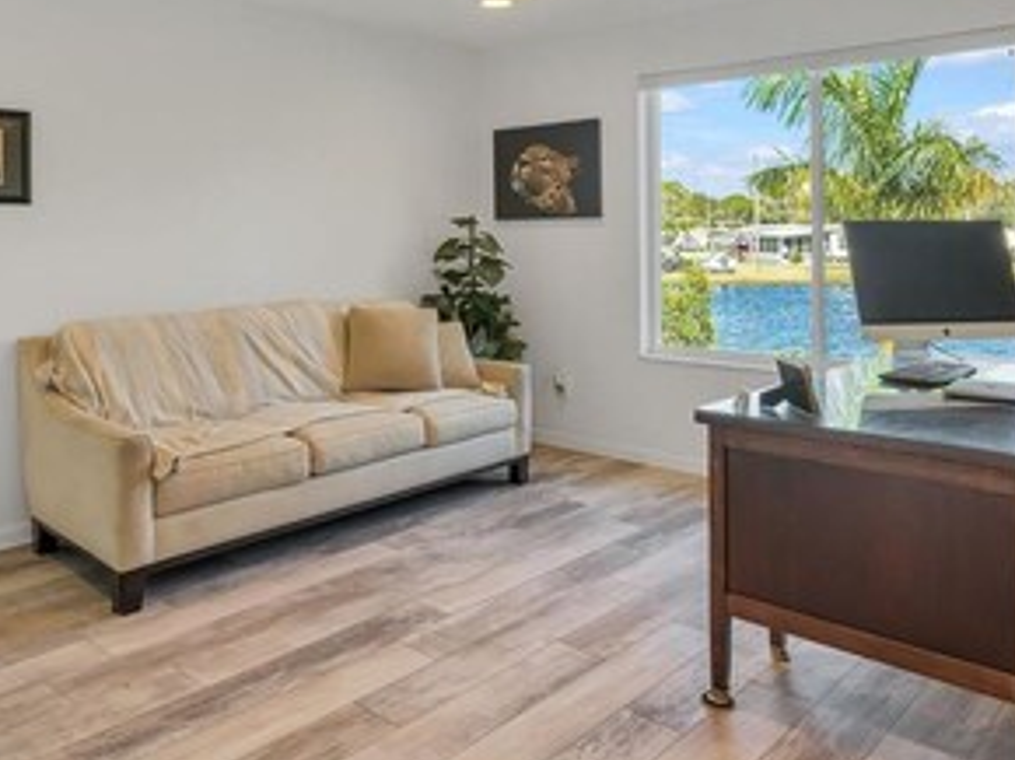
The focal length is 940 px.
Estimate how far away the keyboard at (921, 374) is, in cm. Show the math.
Edge pixels: (880, 376), (974, 372)
Real size ≈ 29.9 cm
Size in the image = √((974 − 880)² + (376 − 372)²) = 94 px
Depth = focal length × real size ÷ size in the image = 940 × 29.9 ÷ 94 = 299.0 cm
